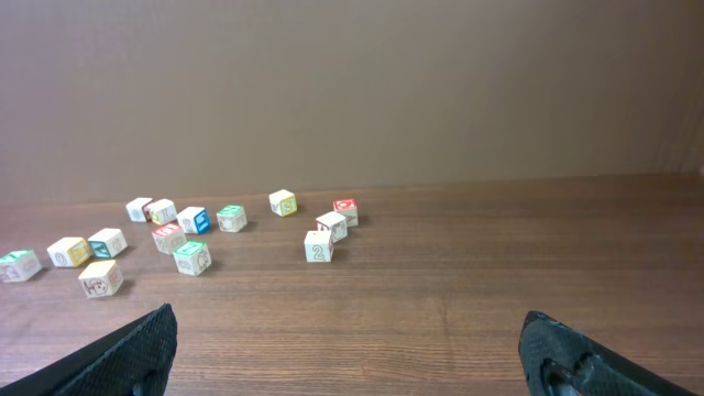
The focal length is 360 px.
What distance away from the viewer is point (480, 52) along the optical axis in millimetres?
528

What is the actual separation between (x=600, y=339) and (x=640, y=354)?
0.028m

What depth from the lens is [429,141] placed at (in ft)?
1.938

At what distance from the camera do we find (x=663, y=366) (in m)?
0.280

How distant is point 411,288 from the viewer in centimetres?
38.7

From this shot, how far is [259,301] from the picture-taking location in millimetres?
386

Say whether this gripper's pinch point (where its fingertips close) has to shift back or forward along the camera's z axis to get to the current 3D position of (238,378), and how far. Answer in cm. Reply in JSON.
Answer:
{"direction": "forward", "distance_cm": 20.5}

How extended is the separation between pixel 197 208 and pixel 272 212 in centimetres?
11.2

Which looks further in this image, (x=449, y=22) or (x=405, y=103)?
(x=405, y=103)

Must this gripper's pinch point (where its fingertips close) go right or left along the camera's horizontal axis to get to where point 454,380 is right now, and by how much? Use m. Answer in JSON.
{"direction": "right", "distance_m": 0.085}

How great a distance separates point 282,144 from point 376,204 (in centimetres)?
18.9

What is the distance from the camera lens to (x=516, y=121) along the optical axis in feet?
1.869

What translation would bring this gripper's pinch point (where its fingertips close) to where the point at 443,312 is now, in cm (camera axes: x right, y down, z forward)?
(9.4, 7.9, 25.5)

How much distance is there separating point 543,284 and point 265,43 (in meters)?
0.492

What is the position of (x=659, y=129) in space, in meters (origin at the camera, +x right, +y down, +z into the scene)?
(0.496, -0.108, 0.563)

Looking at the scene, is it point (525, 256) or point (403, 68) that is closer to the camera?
point (525, 256)

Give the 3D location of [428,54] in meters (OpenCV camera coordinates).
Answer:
(0.120, -0.213, 0.532)

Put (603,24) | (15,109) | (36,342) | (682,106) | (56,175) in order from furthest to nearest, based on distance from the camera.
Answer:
1. (56,175)
2. (15,109)
3. (682,106)
4. (603,24)
5. (36,342)

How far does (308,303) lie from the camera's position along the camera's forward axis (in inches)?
14.88

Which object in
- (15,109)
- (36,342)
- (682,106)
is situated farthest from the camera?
(15,109)

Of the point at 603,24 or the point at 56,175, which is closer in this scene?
the point at 603,24

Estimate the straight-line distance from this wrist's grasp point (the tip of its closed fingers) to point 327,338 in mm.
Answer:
259

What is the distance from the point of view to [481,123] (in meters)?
0.574

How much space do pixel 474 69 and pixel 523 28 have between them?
84 millimetres

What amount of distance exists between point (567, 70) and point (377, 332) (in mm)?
481

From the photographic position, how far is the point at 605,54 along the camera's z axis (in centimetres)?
52.1

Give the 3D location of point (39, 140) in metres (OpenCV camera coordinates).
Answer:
(-0.546, -0.100, 0.623)
